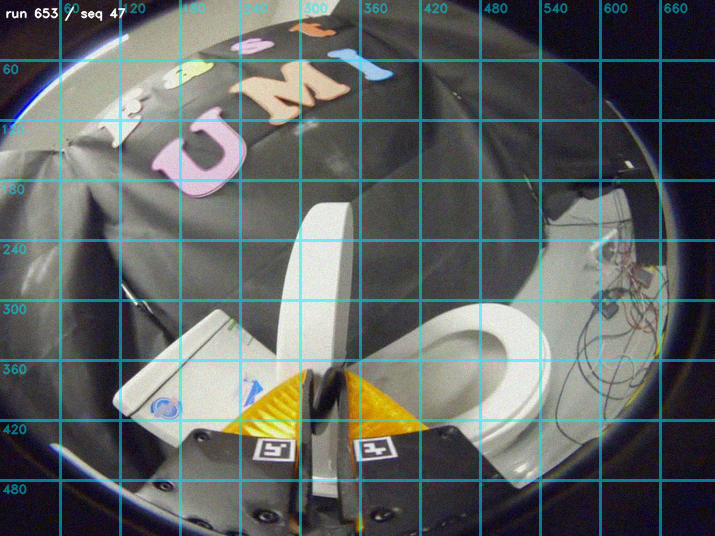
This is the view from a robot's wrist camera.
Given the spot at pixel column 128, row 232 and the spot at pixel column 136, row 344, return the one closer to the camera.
The spot at pixel column 136, row 344
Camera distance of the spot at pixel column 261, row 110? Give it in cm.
56.3 cm
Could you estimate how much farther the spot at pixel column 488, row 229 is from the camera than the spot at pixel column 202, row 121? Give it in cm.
28.4 cm
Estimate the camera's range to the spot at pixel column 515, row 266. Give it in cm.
80.7 cm
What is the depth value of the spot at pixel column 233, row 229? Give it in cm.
62.3 cm
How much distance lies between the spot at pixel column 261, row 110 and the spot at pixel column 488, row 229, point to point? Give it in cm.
90.0 cm
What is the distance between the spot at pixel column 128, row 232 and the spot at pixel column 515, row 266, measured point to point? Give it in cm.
138.9 cm
